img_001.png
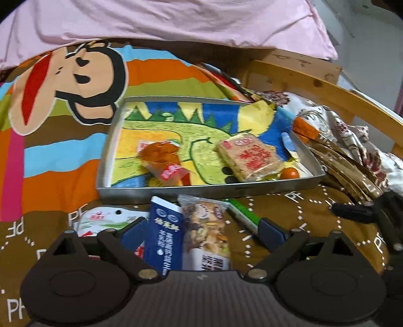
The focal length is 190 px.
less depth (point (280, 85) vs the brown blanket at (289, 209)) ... brown blanket at (289, 209)
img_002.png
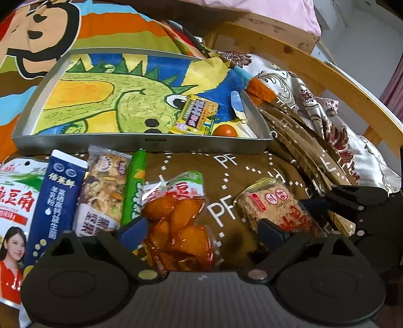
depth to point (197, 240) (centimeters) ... 13.5
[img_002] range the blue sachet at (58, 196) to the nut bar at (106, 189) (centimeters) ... 4.9
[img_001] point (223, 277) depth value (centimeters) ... 5.9
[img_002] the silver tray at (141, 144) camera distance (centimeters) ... 19.6
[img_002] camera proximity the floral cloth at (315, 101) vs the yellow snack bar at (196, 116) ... yellow snack bar
